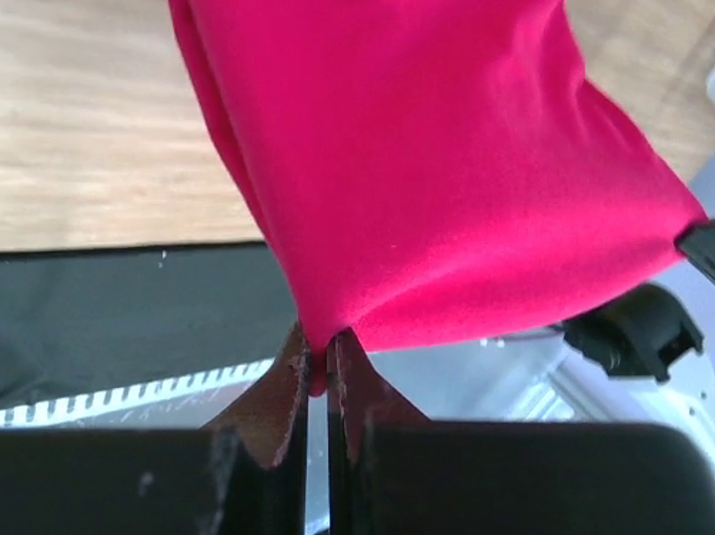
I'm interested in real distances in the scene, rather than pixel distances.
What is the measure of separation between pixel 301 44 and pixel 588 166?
0.12m

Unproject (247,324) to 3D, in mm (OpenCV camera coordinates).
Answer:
(-73, 38, 367)

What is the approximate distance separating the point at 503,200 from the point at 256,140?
0.283 feet

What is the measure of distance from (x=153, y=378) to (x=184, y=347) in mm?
29

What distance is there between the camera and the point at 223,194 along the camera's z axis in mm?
290

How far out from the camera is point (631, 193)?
0.24 metres

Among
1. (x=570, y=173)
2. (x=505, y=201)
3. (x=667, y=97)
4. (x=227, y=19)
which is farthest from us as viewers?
(x=667, y=97)

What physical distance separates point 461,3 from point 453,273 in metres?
0.12

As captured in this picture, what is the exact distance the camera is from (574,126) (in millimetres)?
234

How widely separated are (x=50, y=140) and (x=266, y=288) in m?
0.17

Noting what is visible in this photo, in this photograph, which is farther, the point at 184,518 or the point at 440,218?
the point at 440,218

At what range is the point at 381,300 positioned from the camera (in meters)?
0.15

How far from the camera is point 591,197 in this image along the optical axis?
8.64 inches

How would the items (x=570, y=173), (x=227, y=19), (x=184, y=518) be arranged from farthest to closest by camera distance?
(x=570, y=173), (x=227, y=19), (x=184, y=518)

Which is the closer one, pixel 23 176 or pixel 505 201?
pixel 505 201

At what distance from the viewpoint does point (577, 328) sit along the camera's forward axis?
0.52 meters

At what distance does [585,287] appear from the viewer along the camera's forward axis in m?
0.22

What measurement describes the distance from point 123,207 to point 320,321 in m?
0.17

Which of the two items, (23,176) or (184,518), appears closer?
(184,518)

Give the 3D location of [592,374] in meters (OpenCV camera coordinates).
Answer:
(0.359, 0.164, 0.868)

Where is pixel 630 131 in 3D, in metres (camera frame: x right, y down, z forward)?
(0.123, -0.061, 0.257)

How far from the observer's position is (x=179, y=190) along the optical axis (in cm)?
27.2

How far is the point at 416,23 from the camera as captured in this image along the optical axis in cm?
21.5
